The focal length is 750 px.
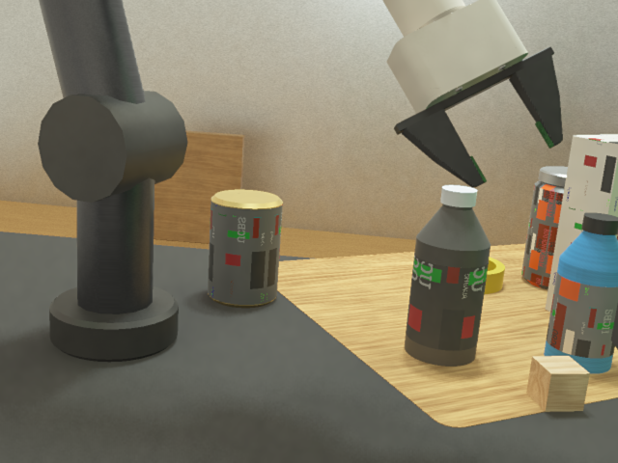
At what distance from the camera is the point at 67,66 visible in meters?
0.592

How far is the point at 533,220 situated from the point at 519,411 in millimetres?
357

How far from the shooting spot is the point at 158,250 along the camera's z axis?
3.093 feet

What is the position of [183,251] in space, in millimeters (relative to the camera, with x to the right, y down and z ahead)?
(-158, 25, 946)

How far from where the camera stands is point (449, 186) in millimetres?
664

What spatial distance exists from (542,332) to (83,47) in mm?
511

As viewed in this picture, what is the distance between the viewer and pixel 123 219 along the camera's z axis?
2.018 feet

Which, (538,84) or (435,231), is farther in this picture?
(435,231)

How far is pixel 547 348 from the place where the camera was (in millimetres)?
694

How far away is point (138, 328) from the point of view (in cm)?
62.2

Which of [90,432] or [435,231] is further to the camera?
[435,231]

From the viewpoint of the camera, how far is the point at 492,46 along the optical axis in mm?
504

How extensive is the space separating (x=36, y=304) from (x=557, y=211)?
1.898ft

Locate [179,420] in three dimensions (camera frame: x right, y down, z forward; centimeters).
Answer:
(-9.4, 13.7, 54.1)

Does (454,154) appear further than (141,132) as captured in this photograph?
No

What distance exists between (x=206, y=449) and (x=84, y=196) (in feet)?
0.742

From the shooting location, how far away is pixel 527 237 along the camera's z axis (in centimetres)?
91.5

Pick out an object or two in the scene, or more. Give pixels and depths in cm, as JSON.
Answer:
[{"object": "bottle", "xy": [448, 283], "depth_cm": 64.5}, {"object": "can", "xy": [244, 248], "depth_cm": 74.8}, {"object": "cube", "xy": [557, 383], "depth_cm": 59.0}]
